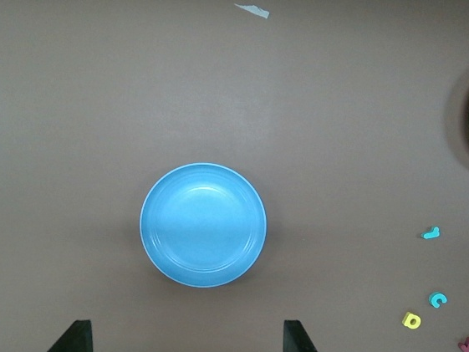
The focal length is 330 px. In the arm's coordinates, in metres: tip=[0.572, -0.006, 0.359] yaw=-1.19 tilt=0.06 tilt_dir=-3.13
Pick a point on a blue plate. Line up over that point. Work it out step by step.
Blue plate: at (203, 215)
Going straight down, the gripper lands at: (208, 210)
Gap right in the image ~ -0.008 m
Gap up in the image ~ -0.009 m
Image right, in the arm's axes = (cos(yaw), sin(yaw)) = (cos(-1.19), sin(-1.19)) = (0.372, -0.928)
Image up, in the arm's axes = (-sin(yaw), cos(yaw)) = (0.928, 0.372)
Move = gap right * image right + gap up * image up = -0.008 * (0.372, -0.928) + (-0.009) * (0.928, 0.372) = (-0.011, 0.004) m
Goal = tip + move = (0.572, -0.006) + (-0.011, 0.004) = (0.561, -0.002) m
Distance to move = sqrt((-0.011)**2 + 0.004**2) = 0.012 m
Lined up to begin with (within 0.02 m)? 0.012 < 0.02, so yes
